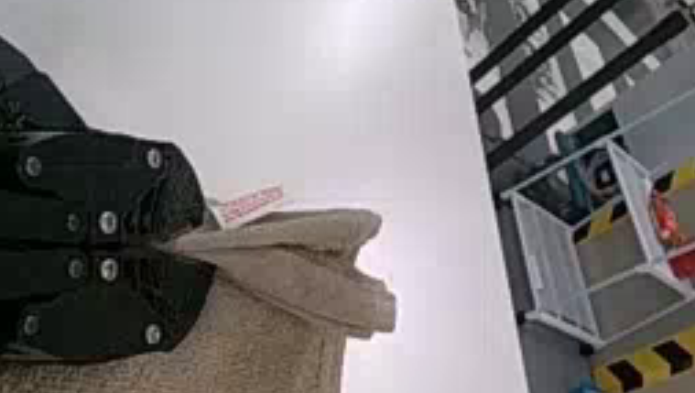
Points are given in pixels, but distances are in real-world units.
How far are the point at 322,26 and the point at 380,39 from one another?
0.072 meters

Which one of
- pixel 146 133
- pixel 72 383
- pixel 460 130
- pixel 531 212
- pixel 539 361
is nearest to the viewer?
pixel 72 383

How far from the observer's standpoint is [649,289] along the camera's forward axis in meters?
2.022

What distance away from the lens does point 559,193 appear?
260.3 cm

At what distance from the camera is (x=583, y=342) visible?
2.137 meters

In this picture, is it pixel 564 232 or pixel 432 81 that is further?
pixel 564 232

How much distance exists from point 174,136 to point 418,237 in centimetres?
18.7

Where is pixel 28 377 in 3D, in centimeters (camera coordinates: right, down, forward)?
(-11.0, 6.3, 21.4)

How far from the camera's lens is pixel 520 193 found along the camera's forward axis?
2.391 metres

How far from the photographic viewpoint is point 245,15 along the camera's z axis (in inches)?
18.16

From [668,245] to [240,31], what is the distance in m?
1.778

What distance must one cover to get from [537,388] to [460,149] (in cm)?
153.1

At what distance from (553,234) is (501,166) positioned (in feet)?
1.206

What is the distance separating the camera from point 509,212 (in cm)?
229.8

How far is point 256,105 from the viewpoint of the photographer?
41.6 cm

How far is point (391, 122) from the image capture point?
506 millimetres

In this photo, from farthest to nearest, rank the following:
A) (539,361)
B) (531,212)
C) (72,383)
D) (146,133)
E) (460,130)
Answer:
(531,212) > (539,361) > (460,130) > (146,133) > (72,383)

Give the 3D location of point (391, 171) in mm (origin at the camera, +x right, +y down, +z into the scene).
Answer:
(35, -19, 469)

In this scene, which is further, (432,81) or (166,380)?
(432,81)

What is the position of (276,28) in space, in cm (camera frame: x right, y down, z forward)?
(-5.3, -12.8, 47.6)

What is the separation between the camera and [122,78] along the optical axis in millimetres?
358

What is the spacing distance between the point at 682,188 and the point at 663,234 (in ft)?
1.330

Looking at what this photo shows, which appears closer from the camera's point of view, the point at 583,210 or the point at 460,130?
the point at 460,130
